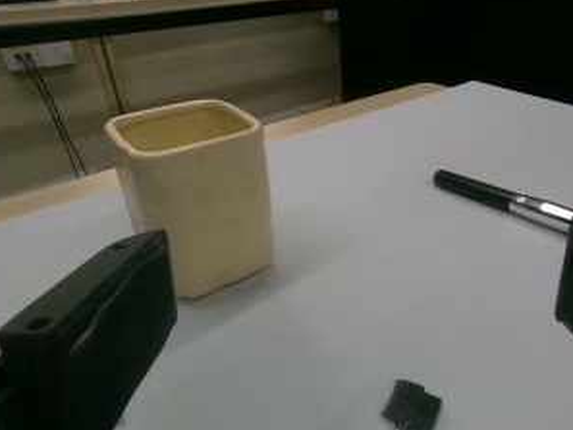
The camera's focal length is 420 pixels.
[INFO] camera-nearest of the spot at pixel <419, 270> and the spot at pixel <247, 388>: The spot at pixel <247, 388>.
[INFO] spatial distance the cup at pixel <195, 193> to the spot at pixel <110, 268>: 17.3 centimetres.
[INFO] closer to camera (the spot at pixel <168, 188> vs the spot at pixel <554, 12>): The spot at pixel <168, 188>.
